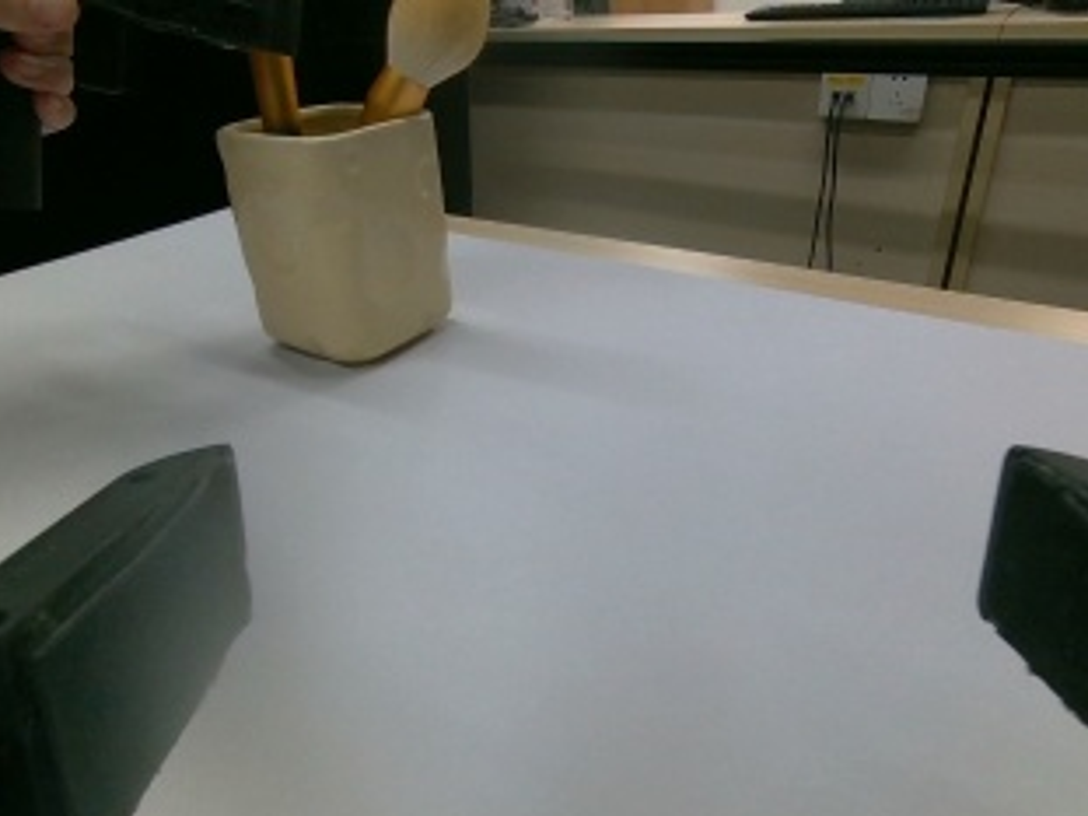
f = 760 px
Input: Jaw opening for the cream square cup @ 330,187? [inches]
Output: 3.8 in
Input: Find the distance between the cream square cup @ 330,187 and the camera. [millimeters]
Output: 324 mm
